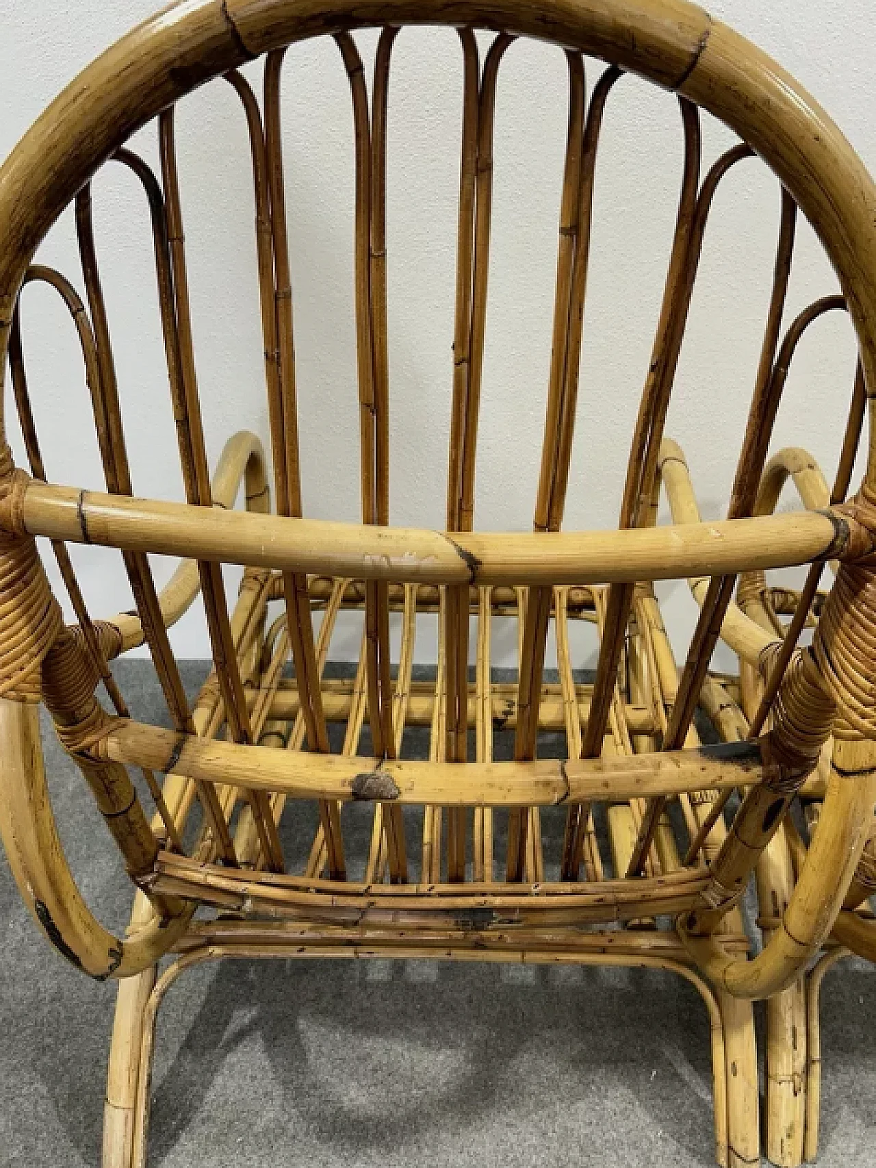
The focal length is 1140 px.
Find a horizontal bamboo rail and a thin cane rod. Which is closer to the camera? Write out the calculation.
Horizontal bamboo rail: pixel (432, 546), depth ≈ 70.0 cm
Thin cane rod: pixel (554, 443), depth ≈ 78.9 cm
Compare the depths: 70.0 < 78.9
Closer: horizontal bamboo rail
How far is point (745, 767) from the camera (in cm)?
85.9
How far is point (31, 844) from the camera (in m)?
0.825
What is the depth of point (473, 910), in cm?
94.8
